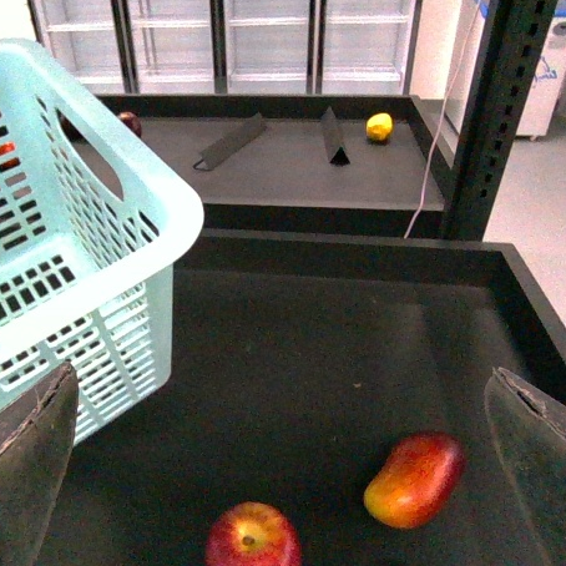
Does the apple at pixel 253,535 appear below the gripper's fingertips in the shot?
Yes.

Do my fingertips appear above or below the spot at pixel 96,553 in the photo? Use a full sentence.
The fingertips appear above the spot at pixel 96,553 in the photo.

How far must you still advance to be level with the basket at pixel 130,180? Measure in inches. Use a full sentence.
The along-axis distance from the fingertips to the basket at pixel 130,180 works out to 8.2 inches.

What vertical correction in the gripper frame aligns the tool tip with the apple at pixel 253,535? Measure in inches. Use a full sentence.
The gripper's vertical error to the apple at pixel 253,535, expressed in its own frame, is 12.9 inches down.

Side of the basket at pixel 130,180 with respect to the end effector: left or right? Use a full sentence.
The side of the gripper that the basket at pixel 130,180 is on is the left.

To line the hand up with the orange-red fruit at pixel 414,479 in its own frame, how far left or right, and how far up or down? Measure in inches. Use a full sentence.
Aligning the claw with the orange-red fruit at pixel 414,479 in the gripper frame takes 5.9 inches right and 12.7 inches down.

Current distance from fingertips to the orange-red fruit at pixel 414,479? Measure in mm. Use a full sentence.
Measured from the fingertips, the orange-red fruit at pixel 414,479 is 419 millimeters away.

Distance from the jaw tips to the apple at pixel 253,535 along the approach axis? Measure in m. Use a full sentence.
For the fingertips to be even with the apple at pixel 253,535, the arm must advance 0.171 meters.

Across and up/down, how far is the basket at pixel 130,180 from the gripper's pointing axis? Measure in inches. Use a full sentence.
To line the gripper up with the basket at pixel 130,180 in its own frame, it should move 2.9 inches left and 1.2 inches down.

